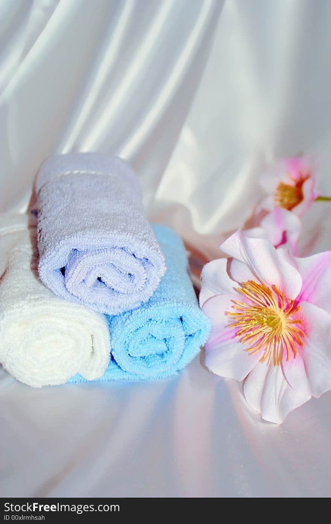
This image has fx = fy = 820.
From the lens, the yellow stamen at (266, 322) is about 49 cm away.
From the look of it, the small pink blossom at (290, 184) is 62 cm from the camera.
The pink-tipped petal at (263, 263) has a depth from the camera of 48 cm.
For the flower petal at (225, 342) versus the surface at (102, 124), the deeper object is the surface at (102, 124).
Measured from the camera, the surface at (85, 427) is 48 cm away.
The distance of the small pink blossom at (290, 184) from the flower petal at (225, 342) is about 16 cm.
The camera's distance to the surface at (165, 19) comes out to 60 cm.
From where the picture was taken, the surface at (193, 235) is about 66 cm away.
